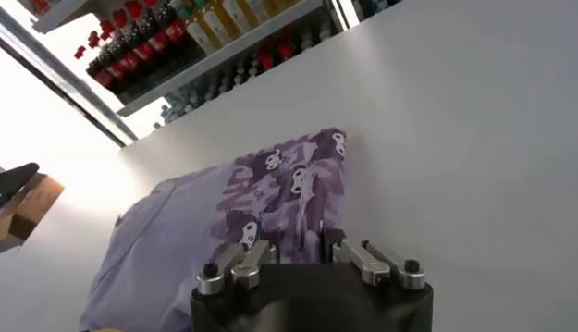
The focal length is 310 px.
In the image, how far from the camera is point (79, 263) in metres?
0.44

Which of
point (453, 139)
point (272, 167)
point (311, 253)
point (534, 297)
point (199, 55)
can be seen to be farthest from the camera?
point (199, 55)

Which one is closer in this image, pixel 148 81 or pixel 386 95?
pixel 386 95

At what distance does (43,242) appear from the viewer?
1.797 feet

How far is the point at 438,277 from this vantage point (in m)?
0.18

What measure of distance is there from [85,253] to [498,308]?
0.50 m

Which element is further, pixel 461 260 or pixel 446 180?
pixel 446 180

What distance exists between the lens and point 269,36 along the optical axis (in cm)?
118.4

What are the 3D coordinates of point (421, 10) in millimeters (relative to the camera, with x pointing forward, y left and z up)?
(396, -172, 202)

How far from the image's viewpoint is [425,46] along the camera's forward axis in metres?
0.34

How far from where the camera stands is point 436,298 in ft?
0.59

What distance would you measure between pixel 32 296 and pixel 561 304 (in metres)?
0.60

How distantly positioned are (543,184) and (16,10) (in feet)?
6.86

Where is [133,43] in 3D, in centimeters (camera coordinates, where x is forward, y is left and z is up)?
(104.2, 52.5, 41.2)

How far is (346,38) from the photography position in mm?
453

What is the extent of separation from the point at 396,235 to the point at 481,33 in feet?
0.78

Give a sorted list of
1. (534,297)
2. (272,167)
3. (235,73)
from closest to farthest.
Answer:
(534,297), (272,167), (235,73)

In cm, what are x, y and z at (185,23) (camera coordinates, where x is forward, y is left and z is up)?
(100.0, 33.6, 46.1)

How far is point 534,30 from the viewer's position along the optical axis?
0.903 feet

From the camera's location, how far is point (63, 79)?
6.126ft

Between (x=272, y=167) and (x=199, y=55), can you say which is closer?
(x=272, y=167)

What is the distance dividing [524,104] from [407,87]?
0.354ft

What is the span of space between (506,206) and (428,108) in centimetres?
12.0
